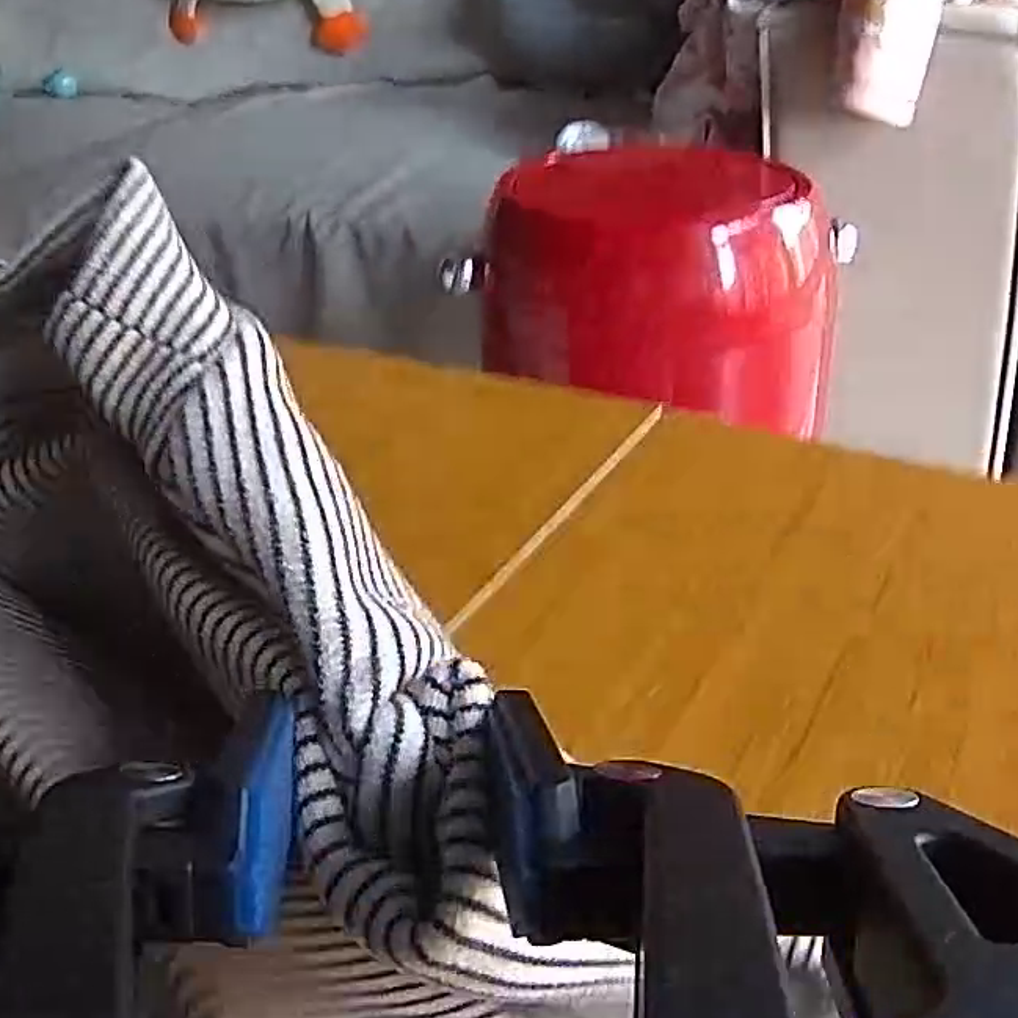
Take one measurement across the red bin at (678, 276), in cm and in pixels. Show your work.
True size ~ 24.3 cm
Edge pixels: (487, 233), (836, 308)
Size in the image = sqrt((836 - 487)**2 + (308 - 233)**2) = 357 px
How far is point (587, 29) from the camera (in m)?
1.491
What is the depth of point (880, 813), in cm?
8.6
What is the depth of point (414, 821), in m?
0.133
